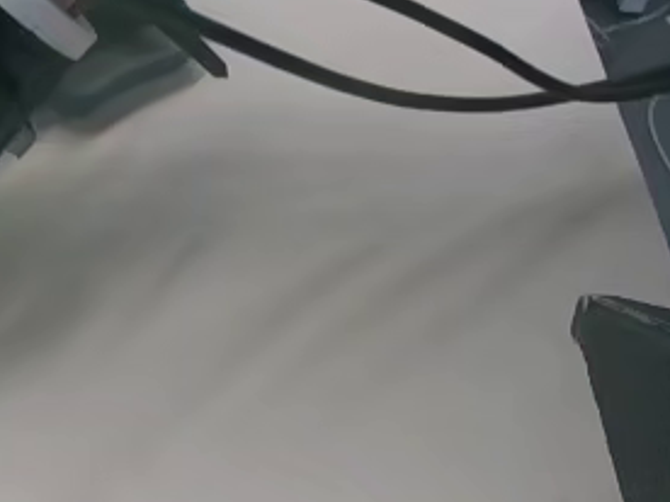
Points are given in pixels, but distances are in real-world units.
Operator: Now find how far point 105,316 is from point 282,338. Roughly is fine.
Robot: 6cm
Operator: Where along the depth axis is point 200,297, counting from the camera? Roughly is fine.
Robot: 35cm
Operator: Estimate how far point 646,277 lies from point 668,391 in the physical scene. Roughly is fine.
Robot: 29cm
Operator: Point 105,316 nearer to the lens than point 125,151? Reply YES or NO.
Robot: YES
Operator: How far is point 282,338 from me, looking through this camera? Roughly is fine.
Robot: 34cm
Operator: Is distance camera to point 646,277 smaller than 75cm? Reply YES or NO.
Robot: YES
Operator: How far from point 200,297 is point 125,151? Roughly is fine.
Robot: 8cm
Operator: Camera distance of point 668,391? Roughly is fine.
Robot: 9cm
